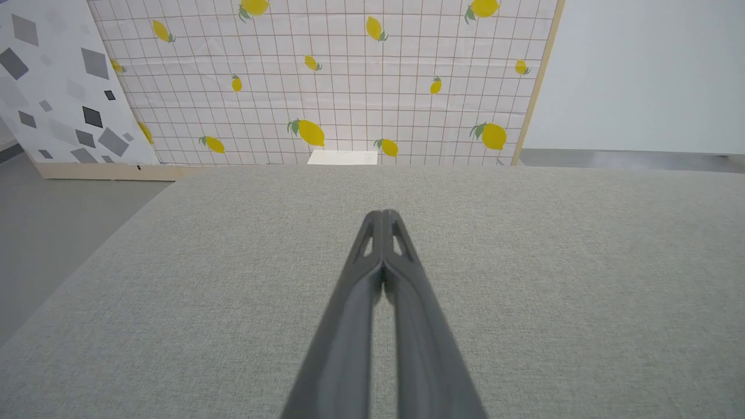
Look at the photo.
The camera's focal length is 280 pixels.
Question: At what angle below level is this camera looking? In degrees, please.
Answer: 38

